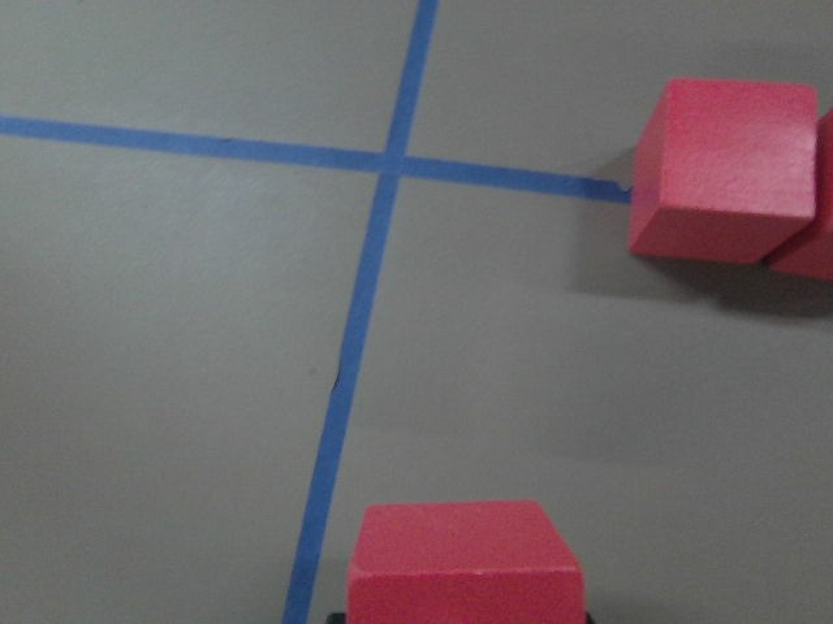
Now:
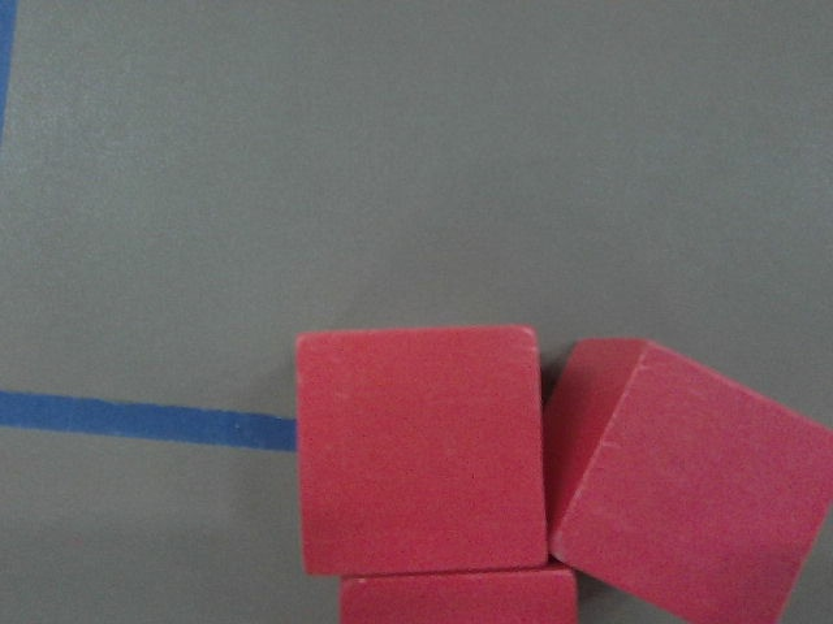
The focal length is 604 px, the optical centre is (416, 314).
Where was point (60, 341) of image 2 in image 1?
[460, 130]
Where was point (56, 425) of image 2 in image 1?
[454, 178]
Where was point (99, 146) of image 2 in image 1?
[489, 22]
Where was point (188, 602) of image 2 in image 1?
[533, 291]
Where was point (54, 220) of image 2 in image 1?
[460, 62]
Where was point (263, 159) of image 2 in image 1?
[591, 28]
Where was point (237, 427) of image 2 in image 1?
[570, 184]
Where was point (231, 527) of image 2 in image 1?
[563, 245]
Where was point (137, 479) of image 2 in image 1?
[503, 212]
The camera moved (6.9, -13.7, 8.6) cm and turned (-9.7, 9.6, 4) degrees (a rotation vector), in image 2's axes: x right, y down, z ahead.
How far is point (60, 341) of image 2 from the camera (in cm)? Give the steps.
Same point in image 1: (460, 130)
Lens distortion: small
Corrected for the turn = (460, 130) rotated by (9.7, -9.6, -4) degrees = (340, 11)
Shift in y = 11 − 341 = -330 px
Pixels from centre = 11 − 314 = -303 px
Depth = (focal length × move down − pixels from centre × move ahead) ÷ shift = (604 × (-13.7) − (-303) × 8.6) ÷ (-330) = (-8274.8 − (-2605.8)) ÷ (-330) = -5669 ÷ (-330) = 17.2 cm
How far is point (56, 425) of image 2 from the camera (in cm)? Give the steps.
Same point in image 1: (454, 178)
Lens distortion: small
Corrected for the turn = (454, 178) rotated by (9.7, -9.6, -4) degrees = (338, 65)
Shift in y = 65 − 425 = -360 px
Pixels from centre = 65 − 314 = -249 px
Depth = (focal length × move down − pixels from centre × move ahead) ÷ shift = (604 × (-13.7) − (-249) × 8.6) ÷ (-360) = (-8274.8 − (-2141.4)) ÷ (-360) = -6133.4 ÷ (-360) = 17.0 cm
